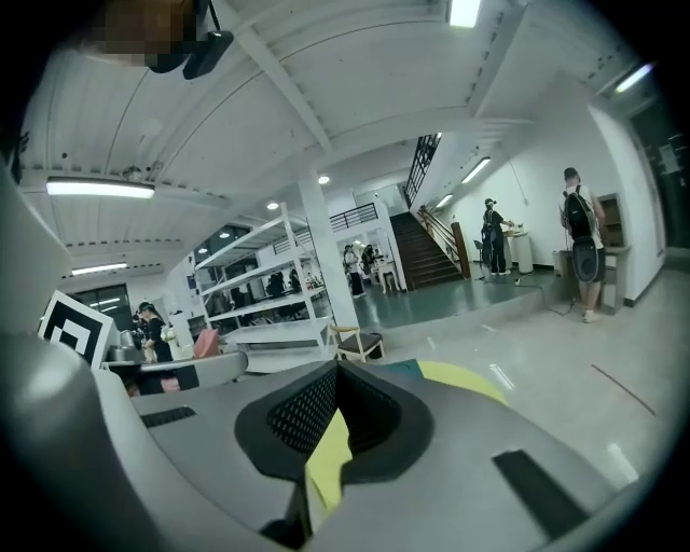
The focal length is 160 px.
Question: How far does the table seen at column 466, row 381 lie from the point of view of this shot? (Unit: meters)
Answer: 0.418

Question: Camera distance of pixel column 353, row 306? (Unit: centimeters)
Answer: 208.5

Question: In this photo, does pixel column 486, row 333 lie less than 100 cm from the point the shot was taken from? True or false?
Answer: False.

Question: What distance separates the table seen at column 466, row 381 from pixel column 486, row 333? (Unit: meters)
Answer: 1.727

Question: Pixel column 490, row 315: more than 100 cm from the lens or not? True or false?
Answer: True.

